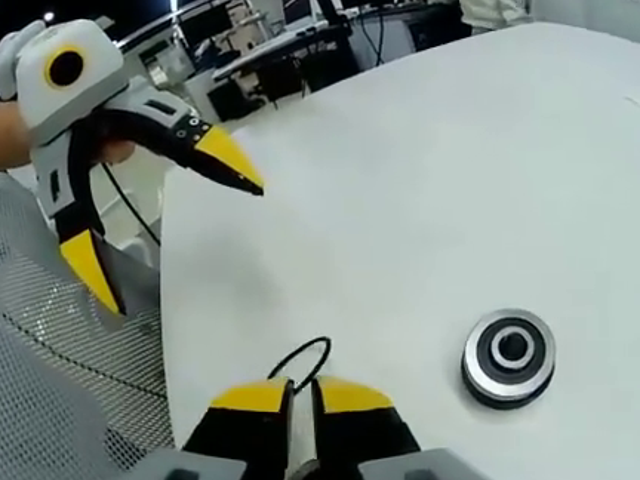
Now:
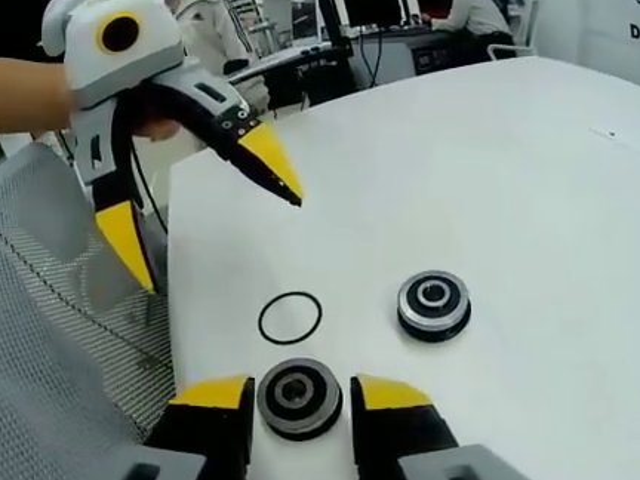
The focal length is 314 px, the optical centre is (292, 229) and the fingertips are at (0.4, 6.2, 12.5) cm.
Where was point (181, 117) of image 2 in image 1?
[135, 136]
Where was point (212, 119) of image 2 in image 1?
[166, 131]
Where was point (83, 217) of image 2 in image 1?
[50, 250]
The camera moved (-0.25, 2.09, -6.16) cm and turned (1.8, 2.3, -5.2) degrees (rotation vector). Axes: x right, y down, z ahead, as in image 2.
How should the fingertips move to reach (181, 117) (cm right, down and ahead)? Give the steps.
In image 1: (135, 136)
Lens distortion: too large to triangulate
Depth by eye ≈ 18.1 cm
Right of the camera ≈ -7.1 cm
Down from the camera ≈ -7.1 cm
Offset = (right, down, depth) − fingertips = (-7.1, -7.1, 18.1) − (0.4, 6.2, 12.5) = (-7.5, -13.3, 5.6) cm
Would the fingertips close on that exact spot? no
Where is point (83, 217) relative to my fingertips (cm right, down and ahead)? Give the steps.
In image 1: (50, 250)
Lens distortion: too large to triangulate
Depth by eye ≈ 25.0 cm
Right of the camera ≈ -19.9 cm
Down from the camera ≈ -1.2 cm
Offset = (right, down, depth) − fingertips = (-19.9, -1.2, 25.0) − (0.4, 6.2, 12.5) = (-20.3, -7.4, 12.5) cm
Would the fingertips close on that exact spot? no
